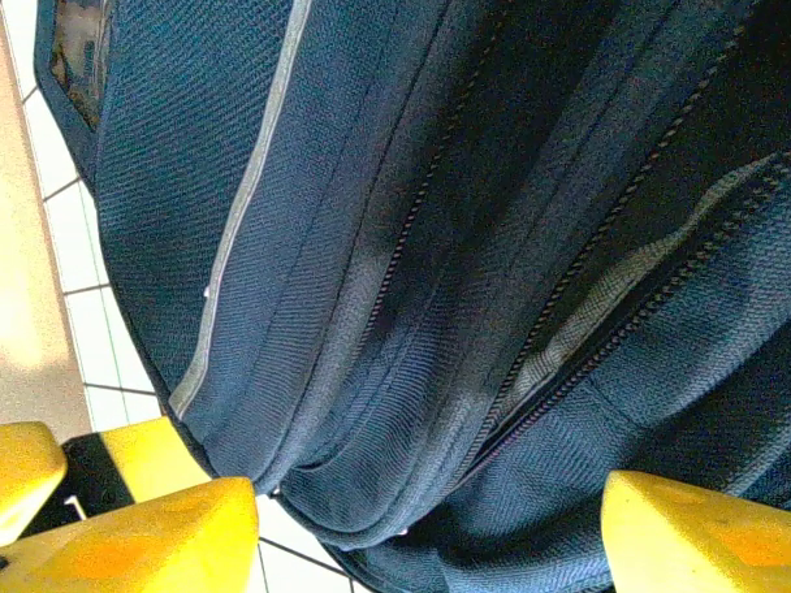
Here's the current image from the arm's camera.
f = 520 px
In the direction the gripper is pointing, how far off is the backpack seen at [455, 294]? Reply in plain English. Only counting the approach direction, the backpack seen at [455, 294] is forward of the fingertip plane by 2.9 centimeters.
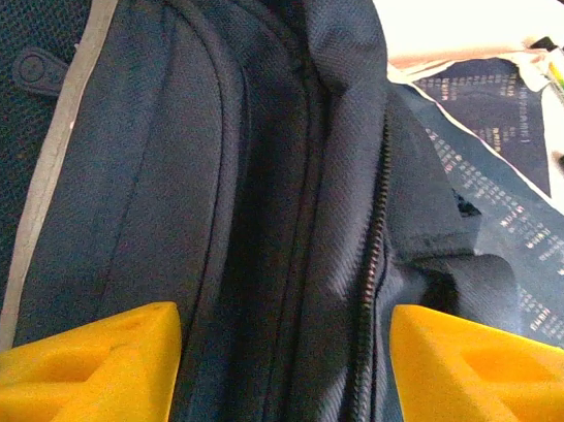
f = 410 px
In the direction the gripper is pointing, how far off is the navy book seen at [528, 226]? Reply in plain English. Only counting the approach direction, the navy book seen at [528, 226] is forward of the fingertip plane by 7.4 centimeters.
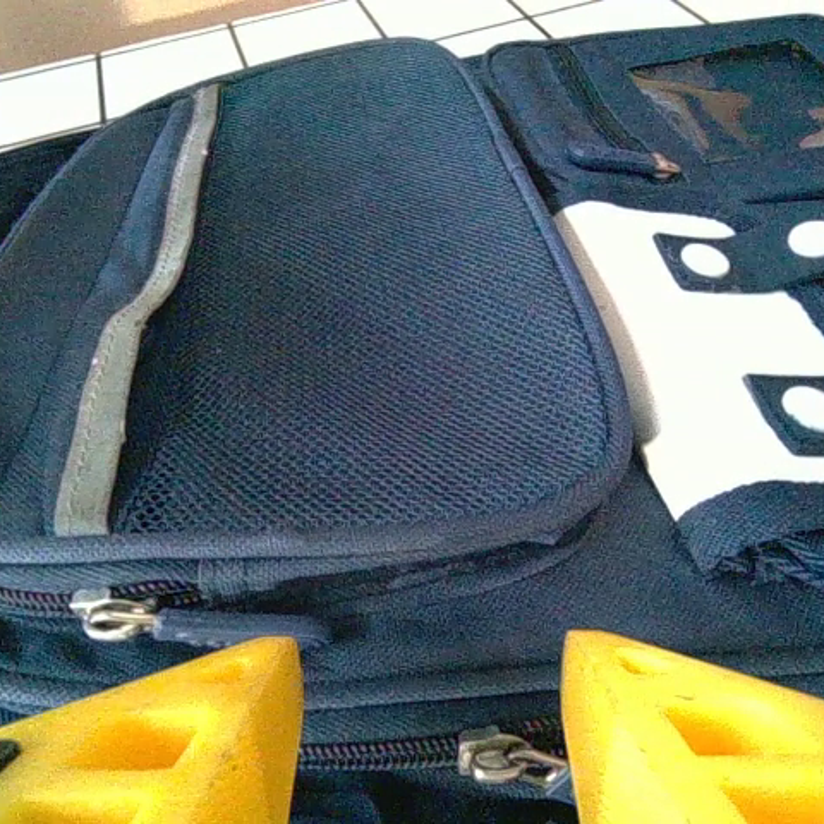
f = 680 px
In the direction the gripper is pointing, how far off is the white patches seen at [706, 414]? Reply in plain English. Only counting the approach direction, the white patches seen at [706, 414] is forward of the fingertip plane by 7.5 centimeters.
